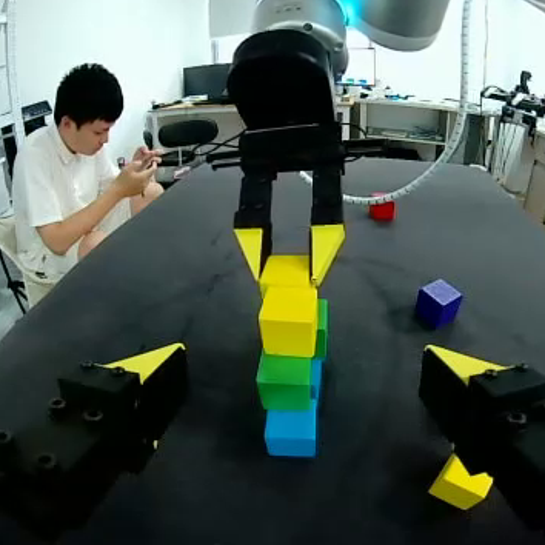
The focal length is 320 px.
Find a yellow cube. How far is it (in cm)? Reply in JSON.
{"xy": [290, 310], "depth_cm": 18.0}
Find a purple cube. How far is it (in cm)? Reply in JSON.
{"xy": [436, 308], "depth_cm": 26.8}
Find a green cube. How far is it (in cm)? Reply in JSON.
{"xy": [282, 374], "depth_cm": 17.4}
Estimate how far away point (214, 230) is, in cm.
45.8
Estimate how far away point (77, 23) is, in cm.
149.9
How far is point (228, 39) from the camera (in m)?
2.910
